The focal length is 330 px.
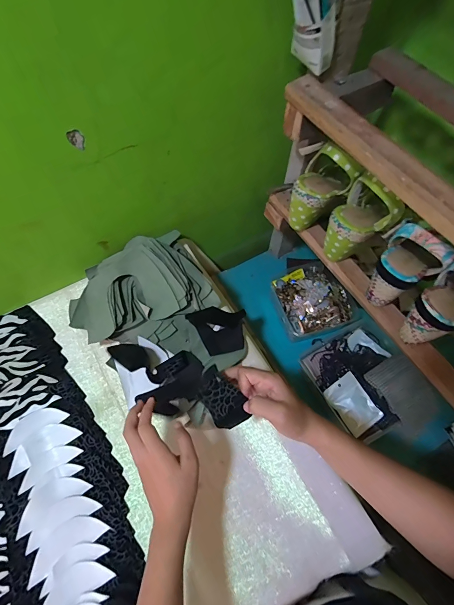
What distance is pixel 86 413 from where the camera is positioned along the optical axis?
53.2 centimetres

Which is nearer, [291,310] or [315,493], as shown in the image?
[315,493]

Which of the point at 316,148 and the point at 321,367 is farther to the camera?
the point at 321,367

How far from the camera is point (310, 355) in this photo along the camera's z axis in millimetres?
667

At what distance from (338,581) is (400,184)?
0.523 m

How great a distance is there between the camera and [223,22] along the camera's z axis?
18.05 inches

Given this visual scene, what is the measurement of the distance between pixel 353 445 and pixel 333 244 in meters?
0.286

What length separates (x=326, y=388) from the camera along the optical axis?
0.638 metres

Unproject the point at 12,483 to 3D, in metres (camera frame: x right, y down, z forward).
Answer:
(-0.308, 0.261, 0.474)

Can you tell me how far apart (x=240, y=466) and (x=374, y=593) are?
0.216 m

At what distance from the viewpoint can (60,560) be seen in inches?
17.23

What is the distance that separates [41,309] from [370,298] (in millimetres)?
571

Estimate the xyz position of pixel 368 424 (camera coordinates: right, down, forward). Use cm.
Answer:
(26.0, 22.3, 60.4)

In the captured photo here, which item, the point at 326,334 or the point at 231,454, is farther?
the point at 326,334

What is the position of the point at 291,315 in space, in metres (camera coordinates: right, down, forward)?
(0.139, 0.029, 0.712)

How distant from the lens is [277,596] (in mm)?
440

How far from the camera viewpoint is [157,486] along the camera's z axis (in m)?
0.381

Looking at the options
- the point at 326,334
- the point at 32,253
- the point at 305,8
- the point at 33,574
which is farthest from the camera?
the point at 326,334

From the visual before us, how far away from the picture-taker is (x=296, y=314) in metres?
0.710

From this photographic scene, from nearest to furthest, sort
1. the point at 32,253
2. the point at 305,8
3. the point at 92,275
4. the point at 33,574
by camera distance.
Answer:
the point at 305,8, the point at 33,574, the point at 32,253, the point at 92,275

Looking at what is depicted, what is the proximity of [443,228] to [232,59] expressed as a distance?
0.387 metres

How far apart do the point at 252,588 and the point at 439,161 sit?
0.797 metres

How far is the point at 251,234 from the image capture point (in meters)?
0.828
